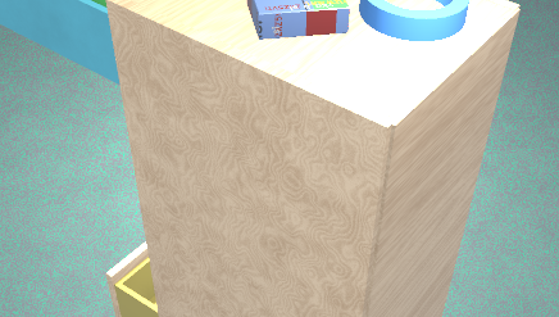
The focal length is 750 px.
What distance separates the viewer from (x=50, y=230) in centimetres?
139.2

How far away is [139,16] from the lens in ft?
2.426

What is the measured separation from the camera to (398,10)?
2.324ft

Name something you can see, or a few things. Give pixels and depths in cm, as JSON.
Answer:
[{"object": "box", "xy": [296, 7], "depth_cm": 70.3}]

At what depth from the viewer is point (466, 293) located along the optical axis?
128.1 centimetres

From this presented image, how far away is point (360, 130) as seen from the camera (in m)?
0.632

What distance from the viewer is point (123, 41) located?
0.777m
